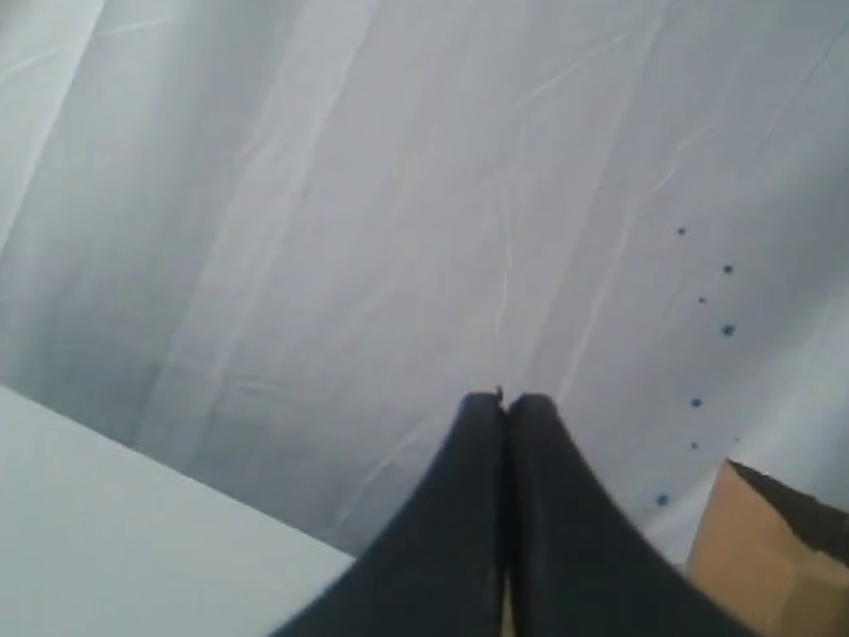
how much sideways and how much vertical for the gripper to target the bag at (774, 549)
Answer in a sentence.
Move 105 millimeters to the right and 153 millimeters down.
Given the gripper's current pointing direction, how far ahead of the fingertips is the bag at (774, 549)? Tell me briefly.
Around 155 millimeters to go.
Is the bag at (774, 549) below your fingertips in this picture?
Yes.
